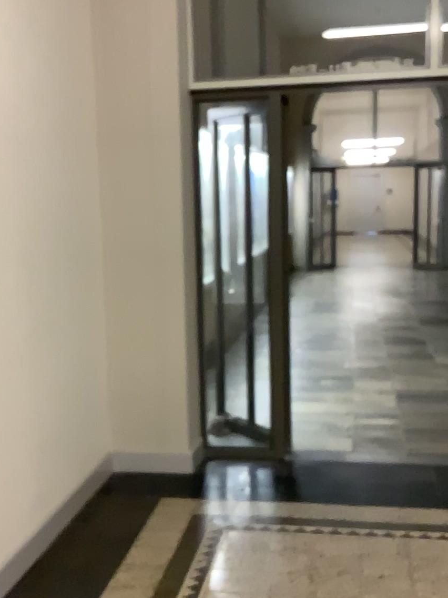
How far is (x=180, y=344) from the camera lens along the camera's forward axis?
4.66 meters

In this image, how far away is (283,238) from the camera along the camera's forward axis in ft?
16.1

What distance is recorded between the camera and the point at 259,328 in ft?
16.3

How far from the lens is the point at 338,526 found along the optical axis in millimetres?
3942

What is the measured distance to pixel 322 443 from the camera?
489 cm

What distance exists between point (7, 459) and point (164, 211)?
66.8 inches

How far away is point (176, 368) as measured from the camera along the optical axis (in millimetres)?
4683

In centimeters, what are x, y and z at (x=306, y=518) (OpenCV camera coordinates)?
(39, 105, 404)

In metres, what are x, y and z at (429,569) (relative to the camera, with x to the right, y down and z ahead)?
(0.84, 1.11, 3.48)

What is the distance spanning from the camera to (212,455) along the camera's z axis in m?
4.89

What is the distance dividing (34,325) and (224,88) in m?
1.83

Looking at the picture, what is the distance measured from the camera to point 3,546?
3.40 m

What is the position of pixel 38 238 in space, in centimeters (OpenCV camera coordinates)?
(-85, -28, 387)

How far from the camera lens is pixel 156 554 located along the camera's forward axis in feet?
12.1
